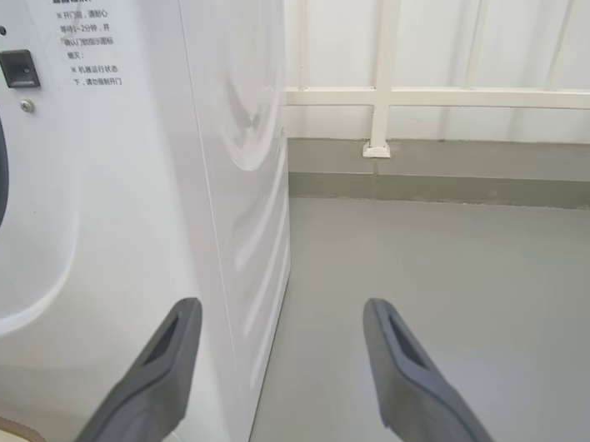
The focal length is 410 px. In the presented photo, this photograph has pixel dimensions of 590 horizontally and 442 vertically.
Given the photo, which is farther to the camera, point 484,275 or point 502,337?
point 484,275

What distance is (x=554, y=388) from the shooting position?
548 millimetres

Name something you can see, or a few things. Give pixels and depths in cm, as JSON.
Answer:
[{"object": "washing machine", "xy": [137, 194], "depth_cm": 24.9}]

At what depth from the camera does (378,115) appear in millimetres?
977

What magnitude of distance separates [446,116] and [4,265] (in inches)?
40.73

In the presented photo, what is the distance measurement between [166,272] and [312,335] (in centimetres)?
40.5

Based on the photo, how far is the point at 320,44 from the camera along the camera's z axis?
945mm

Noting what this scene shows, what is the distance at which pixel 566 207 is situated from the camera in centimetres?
94.7

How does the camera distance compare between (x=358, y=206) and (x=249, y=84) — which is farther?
(x=358, y=206)

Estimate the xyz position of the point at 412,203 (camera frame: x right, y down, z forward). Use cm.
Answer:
(27.3, -3.7, 97.1)

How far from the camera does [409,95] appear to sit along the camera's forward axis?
0.946 m

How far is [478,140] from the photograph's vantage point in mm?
1114

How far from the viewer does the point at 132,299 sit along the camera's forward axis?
0.978 feet

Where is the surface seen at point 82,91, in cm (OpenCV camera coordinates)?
(-11.4, -7.0, 21.9)

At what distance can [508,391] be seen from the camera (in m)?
0.545

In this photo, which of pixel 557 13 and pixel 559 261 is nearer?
pixel 559 261

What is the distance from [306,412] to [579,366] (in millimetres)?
391

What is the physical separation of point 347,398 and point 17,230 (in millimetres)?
438
